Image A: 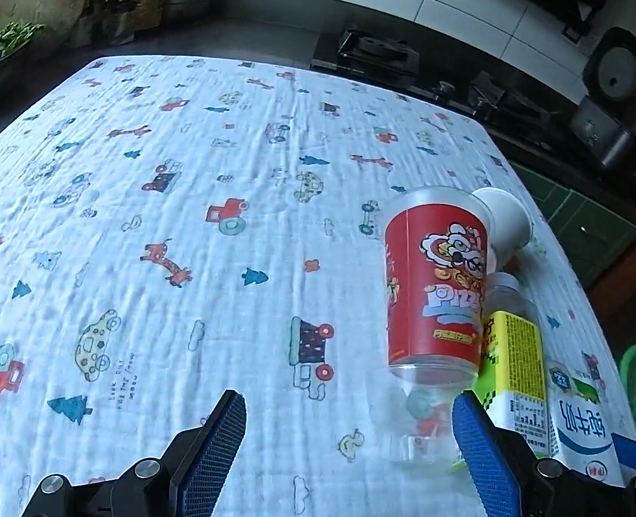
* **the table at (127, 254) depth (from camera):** 24.7 centimetres
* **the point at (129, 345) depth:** 20.0 centimetres
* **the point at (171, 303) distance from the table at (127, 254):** 5.9 centimetres
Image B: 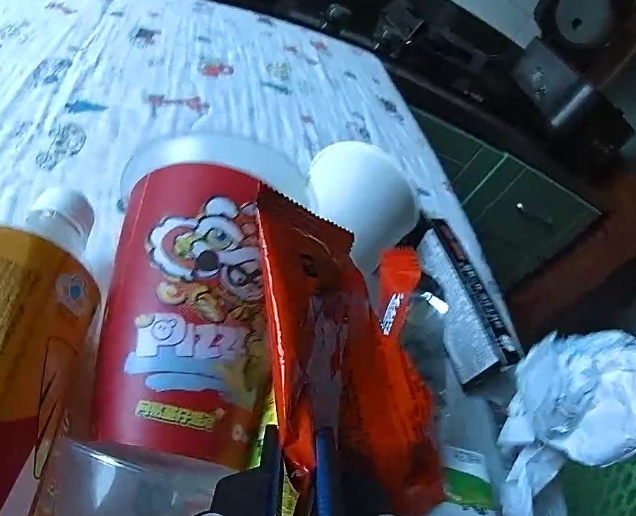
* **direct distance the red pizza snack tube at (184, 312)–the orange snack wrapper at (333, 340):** 4.8 centimetres
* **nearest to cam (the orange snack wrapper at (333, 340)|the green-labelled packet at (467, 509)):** the orange snack wrapper
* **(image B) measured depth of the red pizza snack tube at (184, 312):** 13.4 centimetres
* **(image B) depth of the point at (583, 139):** 83.7 centimetres
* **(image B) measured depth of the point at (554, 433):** 16.7 centimetres
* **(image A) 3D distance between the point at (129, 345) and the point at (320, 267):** 15.2 centimetres
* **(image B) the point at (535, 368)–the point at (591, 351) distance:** 2.9 centimetres
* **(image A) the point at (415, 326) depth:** 19.7 centimetres
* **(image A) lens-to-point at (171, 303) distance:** 22.9 centimetres
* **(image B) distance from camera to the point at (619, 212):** 95.5 centimetres
